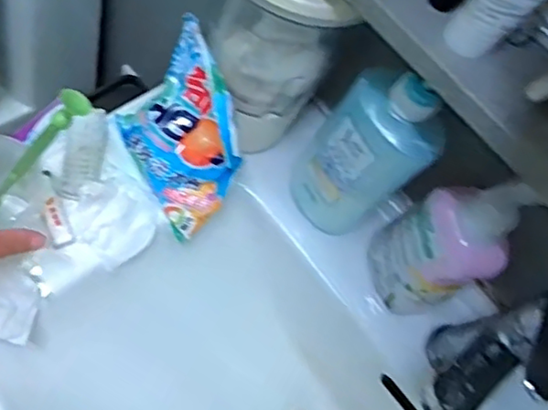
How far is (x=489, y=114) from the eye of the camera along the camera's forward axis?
0.39 meters

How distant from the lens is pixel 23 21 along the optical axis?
866 mm

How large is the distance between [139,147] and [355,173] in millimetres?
212

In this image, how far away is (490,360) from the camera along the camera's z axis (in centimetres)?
53.9

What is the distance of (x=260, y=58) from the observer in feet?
1.89

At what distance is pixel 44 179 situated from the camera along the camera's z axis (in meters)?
0.59

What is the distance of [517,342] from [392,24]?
11.41 inches

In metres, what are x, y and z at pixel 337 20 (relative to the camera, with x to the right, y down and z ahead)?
(0.046, -0.142, 0.477)

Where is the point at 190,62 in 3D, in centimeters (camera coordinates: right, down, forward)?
(-8.2, -13.9, 58.5)

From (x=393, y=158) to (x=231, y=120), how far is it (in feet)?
0.46

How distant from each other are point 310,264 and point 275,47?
28.6 cm

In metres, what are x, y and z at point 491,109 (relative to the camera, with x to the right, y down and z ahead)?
(0.125, -0.058, 0.387)

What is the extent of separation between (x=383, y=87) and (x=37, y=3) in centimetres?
58.1

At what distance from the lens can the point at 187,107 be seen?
598mm

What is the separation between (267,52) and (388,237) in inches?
8.49

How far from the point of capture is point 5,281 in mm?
548

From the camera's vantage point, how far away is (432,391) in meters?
0.50

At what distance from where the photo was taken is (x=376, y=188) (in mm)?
575
